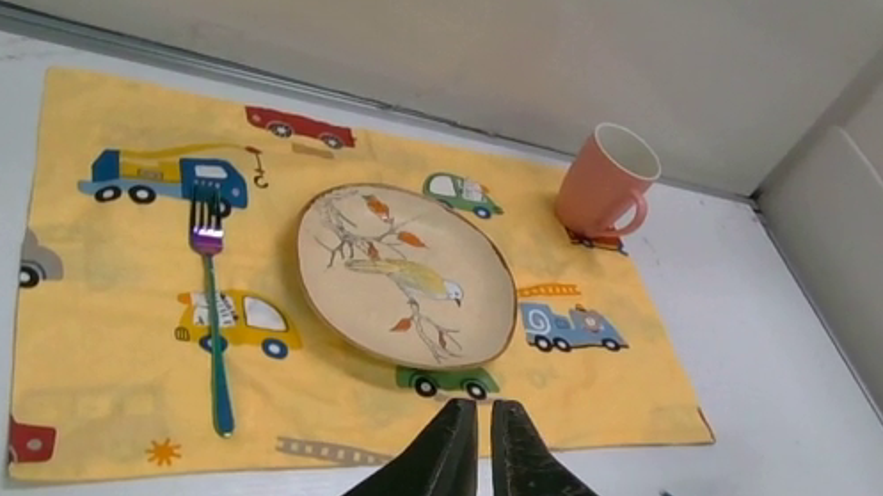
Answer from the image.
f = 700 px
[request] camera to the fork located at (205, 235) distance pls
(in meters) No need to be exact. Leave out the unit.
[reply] 0.53
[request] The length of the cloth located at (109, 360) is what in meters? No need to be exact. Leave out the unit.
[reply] 0.56
